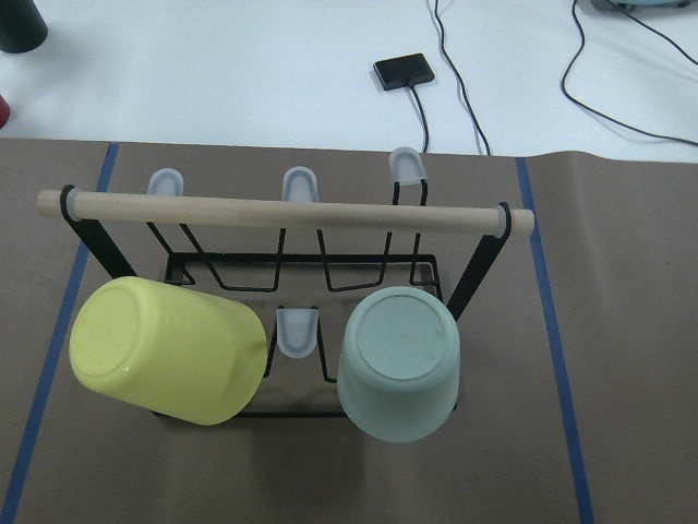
How wide is the cup seen at (164, 348), so I know how far to open the claw in mm? Tell me briefly. 63 mm or so.
Give the true size of the cup seen at (164, 348) along its longest axis. Measure in mm. Answer in a sentence. I'd say 103 mm.
How far is the cup seen at (164, 348) from where the picture was taken in mm? Tell me briefly. Close to 242 mm.
